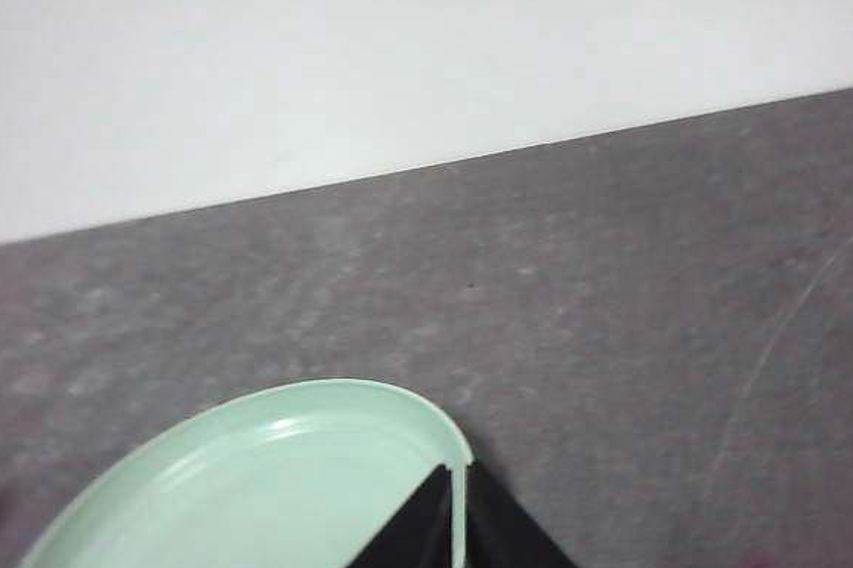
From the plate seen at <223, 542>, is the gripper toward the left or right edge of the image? right
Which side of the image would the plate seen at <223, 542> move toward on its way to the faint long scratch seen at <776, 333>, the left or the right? right
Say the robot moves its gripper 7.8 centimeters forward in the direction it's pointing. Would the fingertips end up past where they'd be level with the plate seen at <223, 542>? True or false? false
